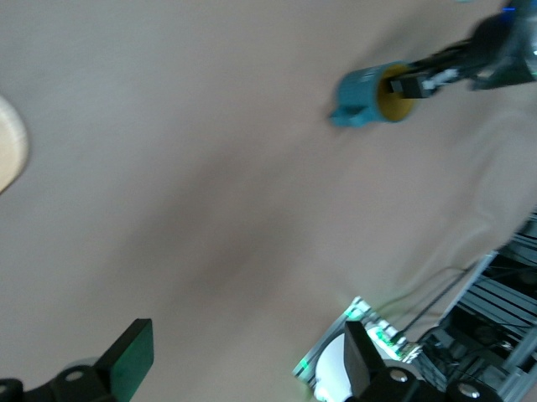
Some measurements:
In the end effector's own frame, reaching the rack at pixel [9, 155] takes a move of 28.9 centimetres to the left, 10.0 centimetres up and 21.4 centimetres forward.
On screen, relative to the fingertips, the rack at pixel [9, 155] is higher.
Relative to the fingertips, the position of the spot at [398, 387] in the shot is lower.
